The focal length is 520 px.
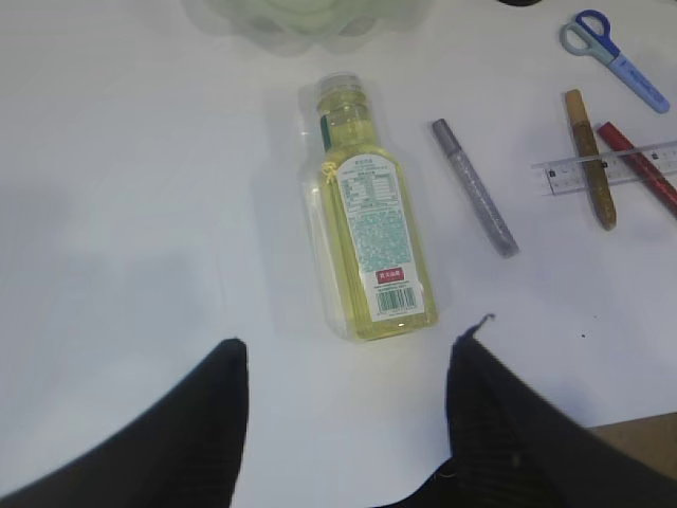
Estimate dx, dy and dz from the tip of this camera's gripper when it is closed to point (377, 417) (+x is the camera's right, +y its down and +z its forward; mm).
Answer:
(25, 101, 263)

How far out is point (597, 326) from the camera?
424mm

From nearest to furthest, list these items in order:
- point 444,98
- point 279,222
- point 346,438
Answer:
point 346,438 → point 279,222 → point 444,98

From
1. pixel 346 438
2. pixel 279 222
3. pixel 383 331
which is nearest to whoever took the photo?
pixel 383 331

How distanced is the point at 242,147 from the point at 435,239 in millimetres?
175

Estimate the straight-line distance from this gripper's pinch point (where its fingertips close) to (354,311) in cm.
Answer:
22.8

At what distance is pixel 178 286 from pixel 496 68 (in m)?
0.34

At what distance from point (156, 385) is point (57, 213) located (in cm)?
14.9

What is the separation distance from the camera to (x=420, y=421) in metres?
0.39

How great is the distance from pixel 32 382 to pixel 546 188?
16.69 inches

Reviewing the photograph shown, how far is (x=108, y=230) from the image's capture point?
394 millimetres

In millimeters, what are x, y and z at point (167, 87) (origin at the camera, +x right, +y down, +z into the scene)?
(-142, -123, 432)

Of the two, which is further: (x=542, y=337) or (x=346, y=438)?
(x=542, y=337)

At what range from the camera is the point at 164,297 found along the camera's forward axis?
386mm

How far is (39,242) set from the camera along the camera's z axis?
0.39 metres

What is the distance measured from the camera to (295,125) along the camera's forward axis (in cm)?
43.8

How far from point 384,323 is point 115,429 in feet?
0.65

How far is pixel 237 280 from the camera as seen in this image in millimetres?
397

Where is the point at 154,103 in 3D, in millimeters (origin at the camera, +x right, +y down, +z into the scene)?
(-151, -109, 427)

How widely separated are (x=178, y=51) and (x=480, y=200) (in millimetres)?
283

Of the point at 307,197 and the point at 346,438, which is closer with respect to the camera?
the point at 346,438

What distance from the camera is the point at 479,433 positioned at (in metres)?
0.10

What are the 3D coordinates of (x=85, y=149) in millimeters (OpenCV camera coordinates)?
(-198, -68, 409)

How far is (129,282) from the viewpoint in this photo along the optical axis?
1.268 feet

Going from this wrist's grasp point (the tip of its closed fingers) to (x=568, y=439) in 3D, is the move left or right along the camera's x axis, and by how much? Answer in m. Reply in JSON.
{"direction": "right", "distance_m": 0.032}

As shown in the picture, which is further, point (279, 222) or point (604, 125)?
point (604, 125)

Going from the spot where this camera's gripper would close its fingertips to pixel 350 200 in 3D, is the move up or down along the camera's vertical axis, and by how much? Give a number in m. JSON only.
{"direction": "up", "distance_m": 0.057}
